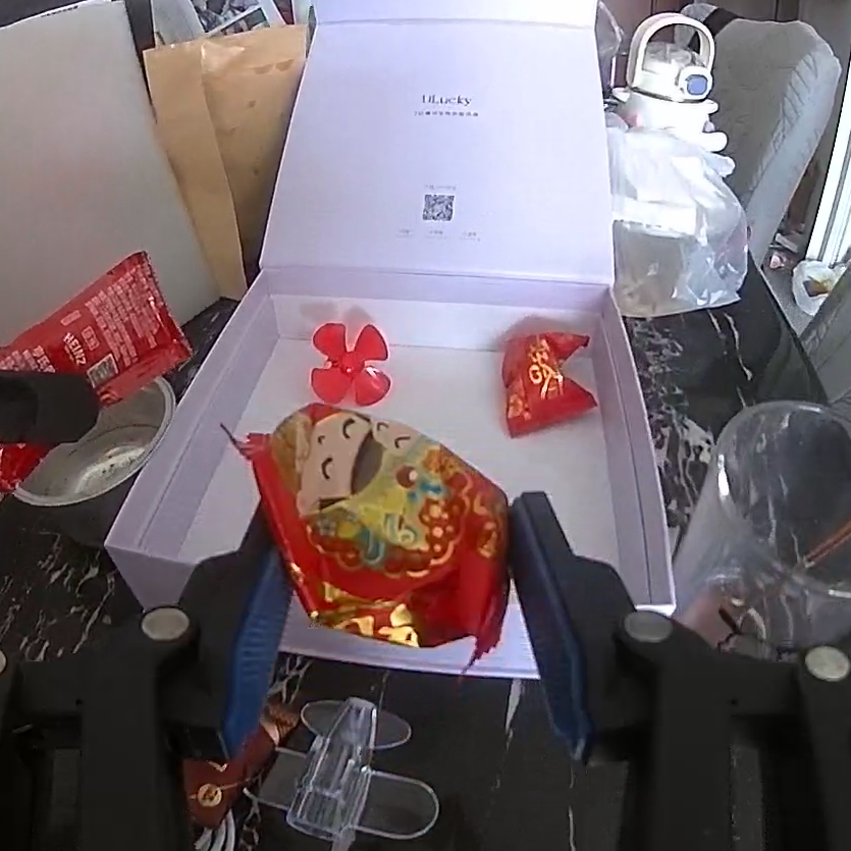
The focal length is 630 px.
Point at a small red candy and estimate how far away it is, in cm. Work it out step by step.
Pixel: (544, 384)
Edge pixels: (541, 330), (552, 427)
Size in the image = sqrt((552 - 541)^2 + (427 - 330)^2) = 98 px
Real size: about 5.6 cm
Distance = focal length * real size / size in the image = 630 * 5.6 / 98 = 36.0 cm
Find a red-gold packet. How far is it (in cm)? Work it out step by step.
Pixel: (386, 512)
Edge pixels: (267, 516), (506, 541)
Size in the image = sqrt((506 - 267)^2 + (541 - 516)^2) = 240 px
Real size: about 4.1 cm
Distance = focal length * real size / size in the image = 630 * 4.1 / 240 = 10.8 cm
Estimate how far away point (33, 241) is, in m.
0.34
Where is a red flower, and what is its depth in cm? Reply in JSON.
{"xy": [351, 361], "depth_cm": 36.3}
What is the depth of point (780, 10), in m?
2.32
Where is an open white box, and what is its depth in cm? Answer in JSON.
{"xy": [641, 457], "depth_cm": 26.8}
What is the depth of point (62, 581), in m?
0.27
